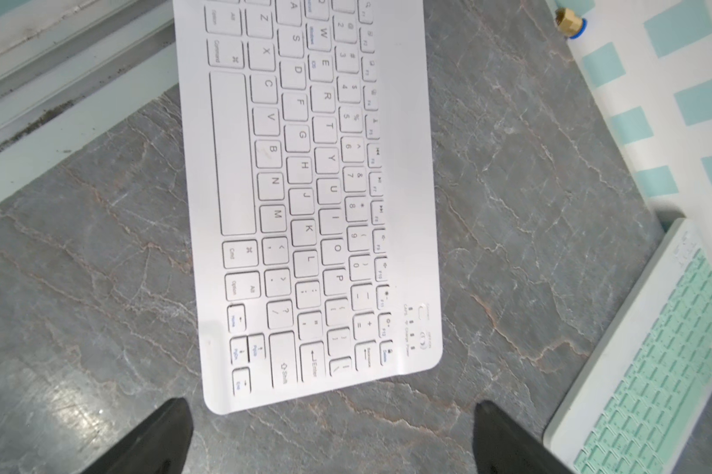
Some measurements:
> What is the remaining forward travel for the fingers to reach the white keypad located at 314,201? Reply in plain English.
Counting only the direction the gripper points, the white keypad located at 314,201 is ahead of the jaw tips by 10.5 cm.
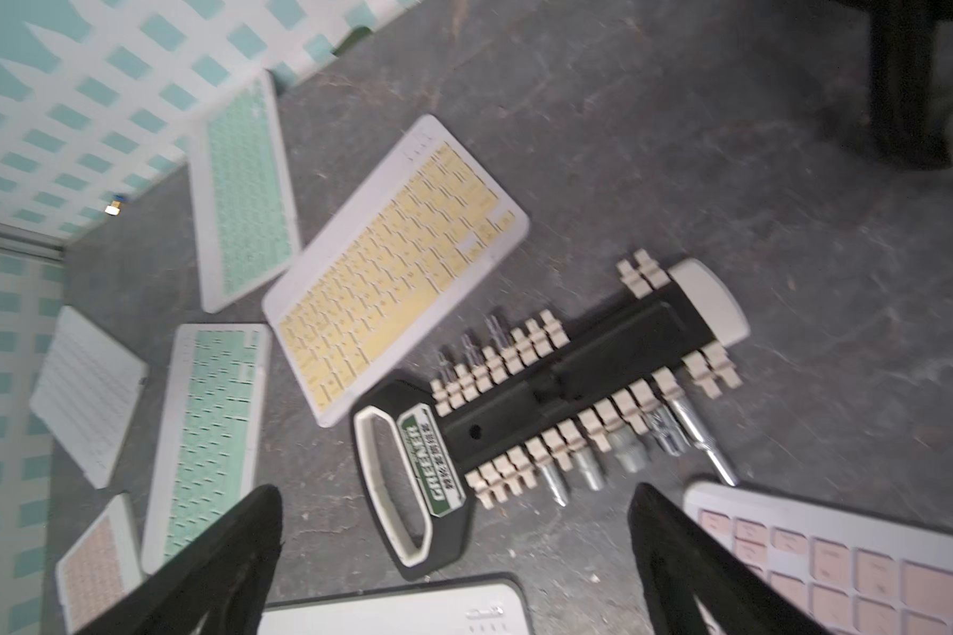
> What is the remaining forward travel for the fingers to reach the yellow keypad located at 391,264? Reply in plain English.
Counting only the direction the gripper points, the yellow keypad located at 391,264 is ahead of the jaw tips by 24.1 cm.
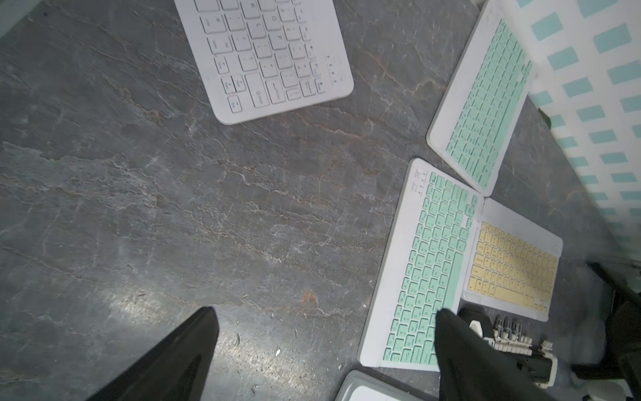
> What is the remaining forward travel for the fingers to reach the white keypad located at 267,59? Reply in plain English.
Counting only the direction the gripper points, the white keypad located at 267,59 is ahead of the jaw tips by 18.7 cm.
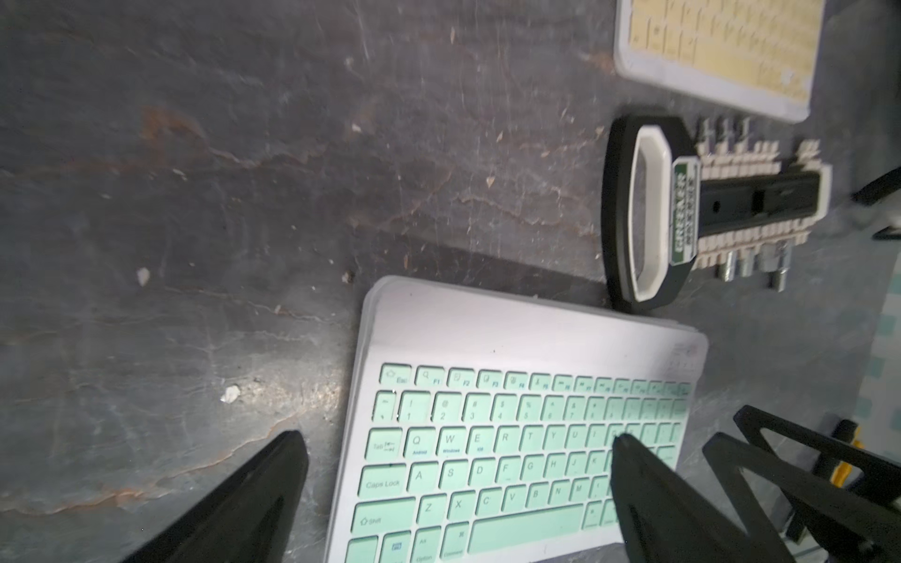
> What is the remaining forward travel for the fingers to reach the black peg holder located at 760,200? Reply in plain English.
Counting only the direction the gripper points, the black peg holder located at 760,200 is ahead of the jaw tips by 20.9 cm.
